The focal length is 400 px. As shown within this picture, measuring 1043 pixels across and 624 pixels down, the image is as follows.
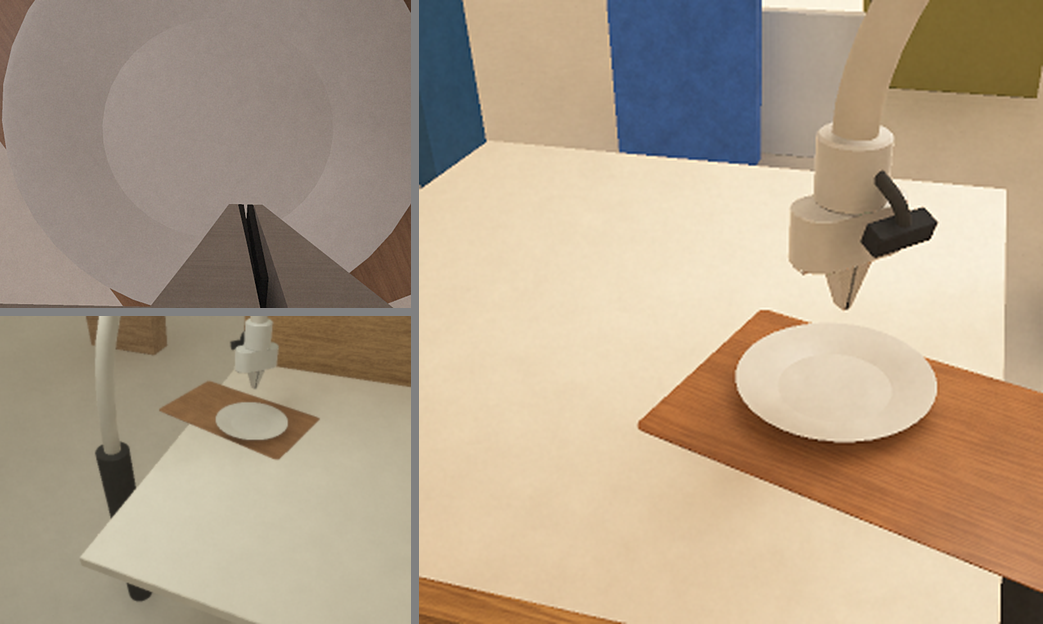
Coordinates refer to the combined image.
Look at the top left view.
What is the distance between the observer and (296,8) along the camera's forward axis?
0.609 feet

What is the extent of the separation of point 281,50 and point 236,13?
2.8 centimetres

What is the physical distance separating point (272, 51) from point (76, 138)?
0.364 ft

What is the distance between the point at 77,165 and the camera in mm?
215

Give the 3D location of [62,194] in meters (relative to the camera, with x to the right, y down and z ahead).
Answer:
(-0.077, 0.022, 0.218)

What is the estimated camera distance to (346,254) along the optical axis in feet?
0.739

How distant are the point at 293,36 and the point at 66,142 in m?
0.127

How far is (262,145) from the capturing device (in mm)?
215

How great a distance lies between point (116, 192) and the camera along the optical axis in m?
0.225

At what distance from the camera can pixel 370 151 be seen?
0.683 feet

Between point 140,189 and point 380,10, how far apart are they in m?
0.151

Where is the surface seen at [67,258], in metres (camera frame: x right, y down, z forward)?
(-0.086, 0.065, 0.250)

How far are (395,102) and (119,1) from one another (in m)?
0.141

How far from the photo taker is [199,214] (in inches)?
9.09

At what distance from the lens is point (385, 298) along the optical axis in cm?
25.5

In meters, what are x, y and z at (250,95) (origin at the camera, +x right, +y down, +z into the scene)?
(0.023, -0.030, 0.206)

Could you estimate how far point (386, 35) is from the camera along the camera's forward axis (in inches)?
7.24
